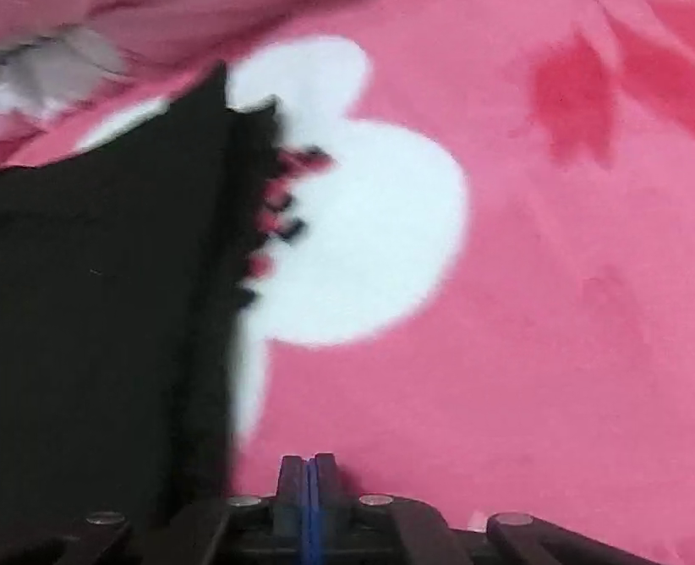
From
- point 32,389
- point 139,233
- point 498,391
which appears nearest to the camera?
point 498,391

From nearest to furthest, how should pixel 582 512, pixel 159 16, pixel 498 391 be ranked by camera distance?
pixel 582 512 < pixel 498 391 < pixel 159 16

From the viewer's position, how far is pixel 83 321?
200mm

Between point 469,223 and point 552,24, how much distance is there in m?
0.12

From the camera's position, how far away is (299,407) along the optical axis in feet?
0.56

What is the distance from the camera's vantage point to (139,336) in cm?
18.6

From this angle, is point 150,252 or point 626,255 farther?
point 150,252

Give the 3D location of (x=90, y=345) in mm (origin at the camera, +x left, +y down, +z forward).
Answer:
(83, 20, 192)

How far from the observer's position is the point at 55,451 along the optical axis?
0.17 meters

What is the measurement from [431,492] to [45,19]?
34.1 centimetres

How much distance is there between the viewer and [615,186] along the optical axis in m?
0.18

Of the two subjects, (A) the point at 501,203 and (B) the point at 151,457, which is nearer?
(B) the point at 151,457

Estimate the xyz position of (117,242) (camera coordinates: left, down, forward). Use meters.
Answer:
(0.084, -0.015, 0.220)

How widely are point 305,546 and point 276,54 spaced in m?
0.27

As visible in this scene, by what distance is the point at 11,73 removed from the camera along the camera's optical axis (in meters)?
0.37

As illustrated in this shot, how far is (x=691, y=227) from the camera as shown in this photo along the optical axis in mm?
160

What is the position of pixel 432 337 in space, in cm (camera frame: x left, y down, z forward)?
(-2.3, 1.5, 17.0)

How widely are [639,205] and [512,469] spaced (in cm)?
8.8

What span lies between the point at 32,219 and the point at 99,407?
0.423 ft

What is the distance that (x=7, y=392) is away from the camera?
0.19 m

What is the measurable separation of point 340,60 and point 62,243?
0.15 meters

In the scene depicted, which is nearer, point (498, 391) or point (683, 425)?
point (683, 425)

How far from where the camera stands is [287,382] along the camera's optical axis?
178 mm
